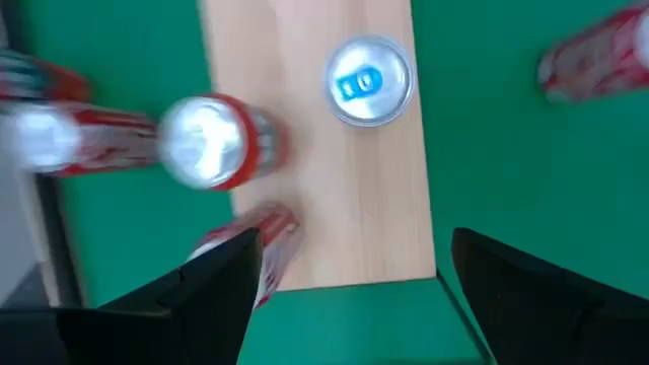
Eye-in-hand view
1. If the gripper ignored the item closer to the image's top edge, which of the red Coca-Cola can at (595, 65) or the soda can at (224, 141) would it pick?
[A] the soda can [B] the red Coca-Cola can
A
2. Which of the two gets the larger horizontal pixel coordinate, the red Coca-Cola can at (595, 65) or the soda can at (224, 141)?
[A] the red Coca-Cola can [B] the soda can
A
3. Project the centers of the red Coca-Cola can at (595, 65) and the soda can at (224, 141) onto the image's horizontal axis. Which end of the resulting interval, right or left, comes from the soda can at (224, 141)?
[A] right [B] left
B
